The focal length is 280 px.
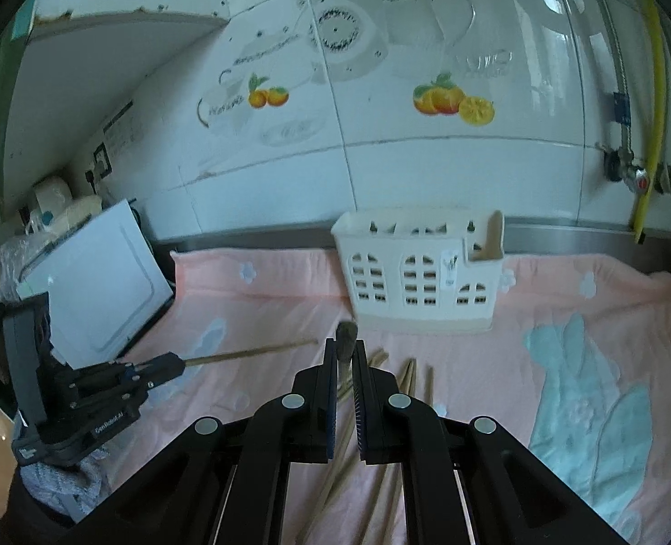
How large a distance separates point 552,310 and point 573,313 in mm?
38

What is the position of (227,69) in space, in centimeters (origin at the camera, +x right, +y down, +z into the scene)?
(-16.2, -30.2, 31.1)

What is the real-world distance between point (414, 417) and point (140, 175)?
668mm

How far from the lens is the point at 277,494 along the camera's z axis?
0.145ft

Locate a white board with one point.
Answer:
(97, 283)

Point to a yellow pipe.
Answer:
(660, 106)

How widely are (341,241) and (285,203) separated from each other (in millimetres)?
161

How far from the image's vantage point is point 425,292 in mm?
306

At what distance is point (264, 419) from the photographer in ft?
0.219

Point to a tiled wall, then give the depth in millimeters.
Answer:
(387, 160), 336 millimeters

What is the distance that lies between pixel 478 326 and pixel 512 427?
141 mm

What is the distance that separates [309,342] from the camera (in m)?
0.371

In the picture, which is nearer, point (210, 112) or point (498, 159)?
point (498, 159)

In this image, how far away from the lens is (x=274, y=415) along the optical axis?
0.068 m

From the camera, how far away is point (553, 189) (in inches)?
10.73

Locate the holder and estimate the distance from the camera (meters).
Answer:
[421,283], 0.301 meters

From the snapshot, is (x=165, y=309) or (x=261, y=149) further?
(x=165, y=309)

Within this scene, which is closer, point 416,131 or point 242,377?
point 416,131

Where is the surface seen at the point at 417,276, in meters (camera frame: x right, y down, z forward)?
(0.090, 0.005, 0.298)

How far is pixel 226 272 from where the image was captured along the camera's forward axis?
0.493 m

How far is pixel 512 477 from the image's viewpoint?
0.044 metres
